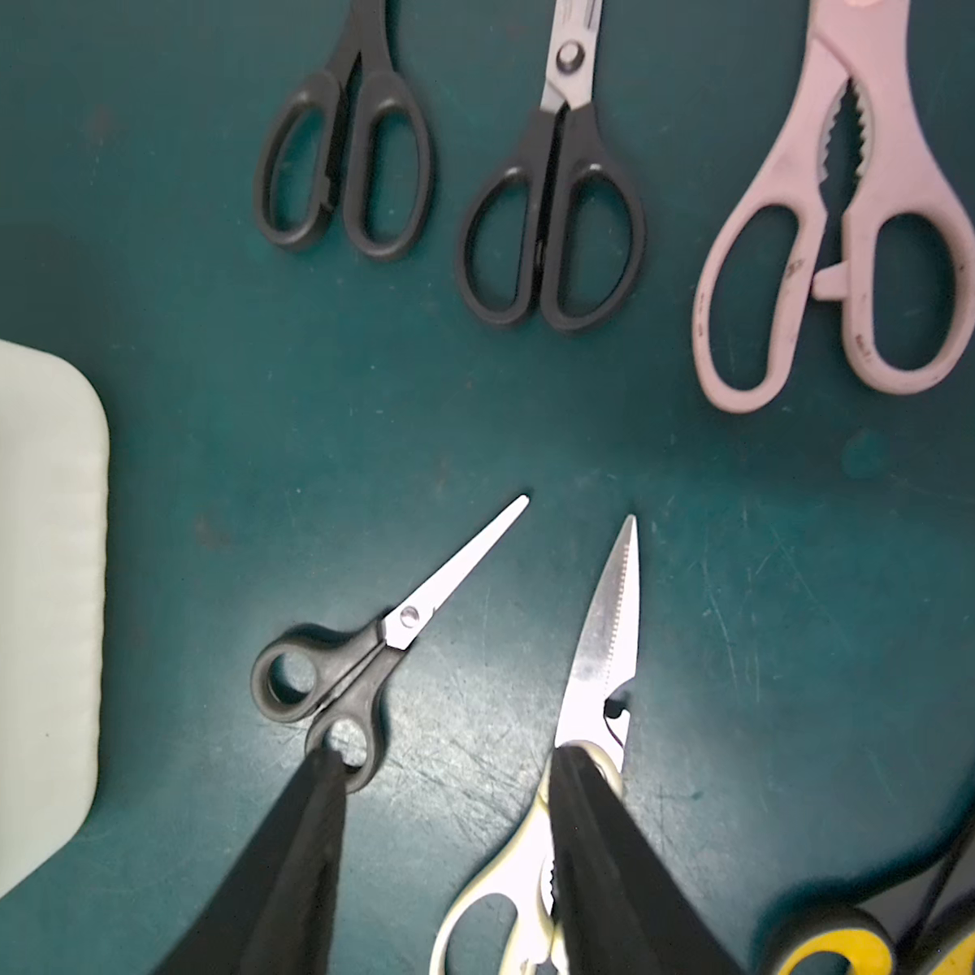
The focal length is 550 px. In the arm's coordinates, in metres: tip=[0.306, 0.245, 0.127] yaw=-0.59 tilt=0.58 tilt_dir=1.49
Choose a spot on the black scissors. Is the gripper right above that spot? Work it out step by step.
Black scissors: pixel (385, 96)
Spot straight below the gripper: (526, 639)
Gap right in the image ~ -0.054 m
Gap up in the image ~ 0.197 m
Image right, in the arm's axes = (cos(yaw), sin(yaw)) = (cos(-0.59), sin(-0.59)) = (0.831, -0.556)
Image up, in the arm's axes = (-sin(yaw), cos(yaw)) = (0.556, 0.831)
Move = gap right * image right + gap up * image up = -0.054 * (0.831, -0.556) + 0.197 * (0.556, 0.831) = (0.065, 0.194) m
Target = tip + move = (0.306, 0.245) + (0.065, 0.194) = (0.371, 0.439) m
Distance to move = sqrt(0.065**2 + 0.194**2) = 0.205 m
Lined up (within 0.02 m)? 0.205 >= 0.02, so no
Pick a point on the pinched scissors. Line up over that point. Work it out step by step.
Pinched scissors: pixel (856, 42)
Spot straight below the gripper: (526, 639)
Gap right in the image ~ 0.103 m
Gap up in the image ~ 0.184 m
Image right, in the arm's axes = (cos(yaw), sin(yaw)) = (cos(-0.59), sin(-0.59)) = (0.831, -0.556)
Image up, in the arm's axes = (-sin(yaw), cos(yaw)) = (0.556, 0.831)
Move = gap right * image right + gap up * image up = 0.103 * (0.831, -0.556) + 0.184 * (0.556, 0.831) = (0.188, 0.096) m
Target = tip + move = (0.306, 0.245) + (0.188, 0.096) = (0.494, 0.341) m
Distance to move = sqrt(0.188**2 + 0.096**2) = 0.211 m
Lined up to begin with (within 0.02 m)? 0.211 >= 0.02, so no
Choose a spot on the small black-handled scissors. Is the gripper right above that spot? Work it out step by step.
Small black-handled scissors: pixel (558, 157)
Spot straight below the gripper: (526, 639)
Gap right in the image ~ 0.013 m
Gap up in the image ~ 0.166 m
Image right, in the arm's axes = (cos(yaw), sin(yaw)) = (cos(-0.59), sin(-0.59)) = (0.831, -0.556)
Image up, in the arm's axes = (-sin(yaw), cos(yaw)) = (0.556, 0.831)
Move = gap right * image right + gap up * image up = 0.013 * (0.831, -0.556) + 0.166 * (0.556, 0.831) = (0.103, 0.131) m
Target = tip + move = (0.306, 0.245) + (0.103, 0.131) = (0.409, 0.376) m
Distance to move = sqrt(0.103**2 + 0.131**2) = 0.167 m
Lined up (within 0.02 m)? 0.167 >= 0.02, so no
